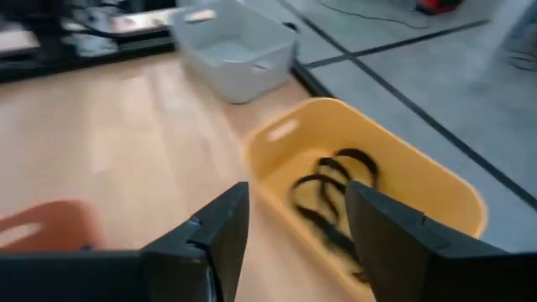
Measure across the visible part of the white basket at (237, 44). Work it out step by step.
Real size ≈ 21.6 cm
Edges: (171, 19), (286, 79)
Size in the image = √((286 − 171)² + (79 − 19)²) = 130 px
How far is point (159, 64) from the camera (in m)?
0.491
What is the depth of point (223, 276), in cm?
7.1
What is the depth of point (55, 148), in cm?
35.6
